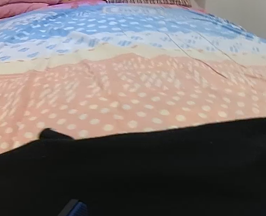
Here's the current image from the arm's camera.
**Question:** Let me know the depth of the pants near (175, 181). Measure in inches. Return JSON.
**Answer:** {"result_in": 6.0}

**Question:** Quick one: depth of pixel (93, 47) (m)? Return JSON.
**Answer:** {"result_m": 0.469}

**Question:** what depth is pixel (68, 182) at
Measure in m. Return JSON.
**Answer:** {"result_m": 0.153}

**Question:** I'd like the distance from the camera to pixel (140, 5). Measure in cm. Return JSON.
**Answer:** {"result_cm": 127.8}

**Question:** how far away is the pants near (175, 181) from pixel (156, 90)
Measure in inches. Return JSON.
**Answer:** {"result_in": 6.3}

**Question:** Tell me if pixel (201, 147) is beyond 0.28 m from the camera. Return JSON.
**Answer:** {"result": false}

